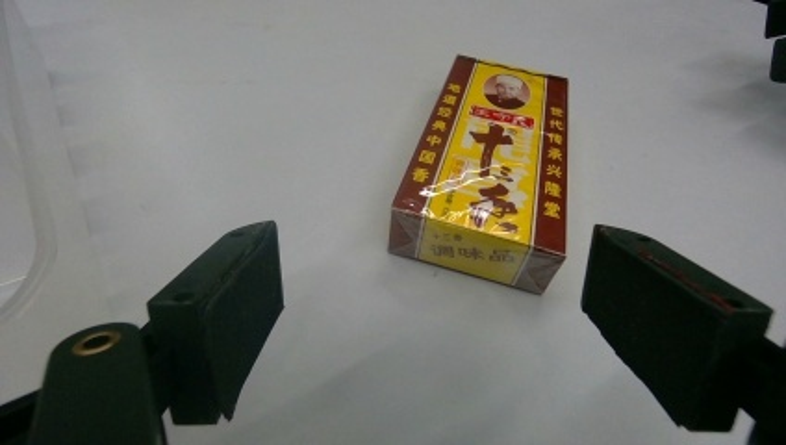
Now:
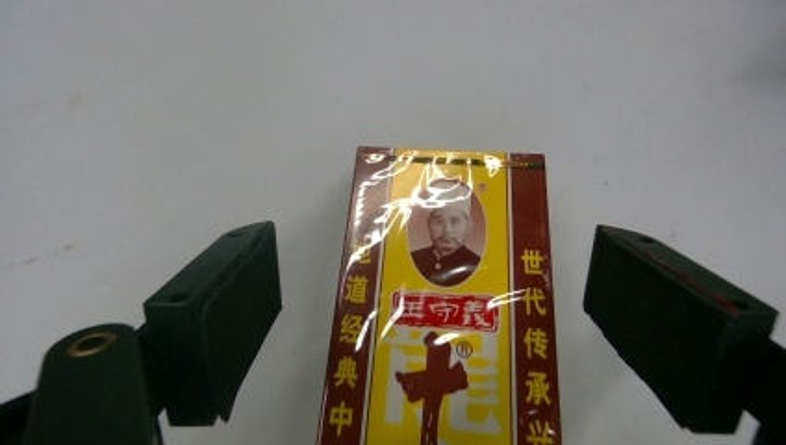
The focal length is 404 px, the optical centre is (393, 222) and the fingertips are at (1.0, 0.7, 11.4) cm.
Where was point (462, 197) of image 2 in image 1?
[517, 81]
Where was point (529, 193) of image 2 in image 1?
[557, 89]
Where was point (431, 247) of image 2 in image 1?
[497, 94]
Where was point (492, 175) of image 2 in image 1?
[536, 78]
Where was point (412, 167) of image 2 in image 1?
[489, 67]
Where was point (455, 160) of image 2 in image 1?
[514, 69]
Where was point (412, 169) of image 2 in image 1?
[489, 68]
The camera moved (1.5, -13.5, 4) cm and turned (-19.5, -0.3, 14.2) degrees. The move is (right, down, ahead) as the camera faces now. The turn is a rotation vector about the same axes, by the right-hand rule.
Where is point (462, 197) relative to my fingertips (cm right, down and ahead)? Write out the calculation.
Match in image 1: (517, 81)
Lens distortion: small
Corrected for the turn = (517, 81) rotated by (19.5, 0.3, -14.2) degrees = (481, -137)
Disparity in y = -137 - 197 = -334 px
Pixels from centre = -137 - 222 = -359 px
Depth = (focal length * move down - pixels from centre * move ahead) / disparity = (404 * (-13.5) - (-359) * 4) / (-334) = (-5454 - (-1436)) / (-334) = -4018 / (-334) = 12.0 cm
Right of the camera = (x - centre x) * depth / focal length = (462 - 393) * 12.0 / 404 = 2.0 cm
Down from the camera = (y - centre y) * depth / focal length = (197 - 222) * 12.0 / 404 = -0.7 cm
From the fingertips = (right, down, depth) - fingertips = (2.0, -0.7, 12.0) - (1.0, 0.7, 11.4) = (1.0, -1.4, 0.6) cm
Is that point where the fingertips would close? maybe
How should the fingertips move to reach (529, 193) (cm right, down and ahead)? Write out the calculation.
Match in image 1: (557, 89)
Lens distortion: small
Corrected for the turn = (557, 89) rotated by (19.5, 0.3, -14.2) degrees = (531, -139)
Disparity in y = -139 - 193 = -332 px
Pixels from centre = -139 - 222 = -361 px
Depth = (focal length * move down - pixels from centre * move ahead) / disparity = (404 * (-13.5) - (-361) * 4) / (-332) = (-5454 - (-1444)) / (-332) = -4010 / (-332) = 12.1 cm
Right of the camera = (x - centre x) * depth / focal length = (529 - 393) * 12.1 / 404 = 4.1 cm
Down from the camera = (y - centre y) * depth / focal length = (193 - 222) * 12.1 / 404 = -0.9 cm
From the fingertips = (right, down, depth) - fingertips = (4.1, -0.9, 12.1) - (1.0, 0.7, 11.4) = (3.1, -1.6, 0.7) cm
Is that point where the fingertips would close? maybe
